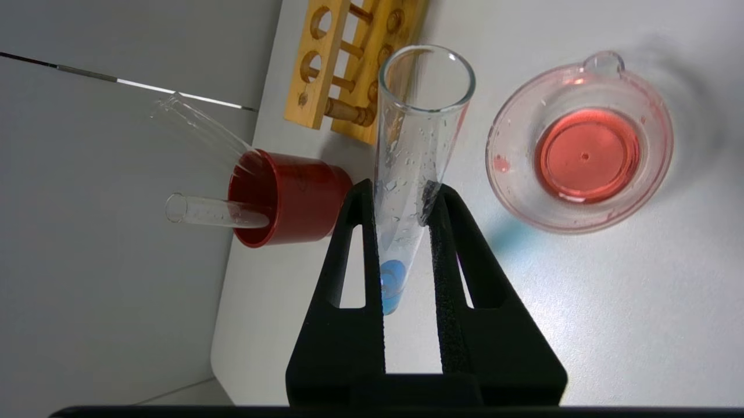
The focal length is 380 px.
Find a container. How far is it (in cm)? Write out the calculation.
Location: (511, 173)
Edges: (551, 69), (607, 227)
Size in pixels = √((607 − 551)² + (227 − 69)²) = 168 px
True size ≈ 10.2 cm
Depth = focal length × true size / size in pixels = 380 × 10.2 / 168 = 23.1 cm
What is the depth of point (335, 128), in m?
0.351
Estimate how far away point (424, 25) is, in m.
0.303
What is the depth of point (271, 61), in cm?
45.1
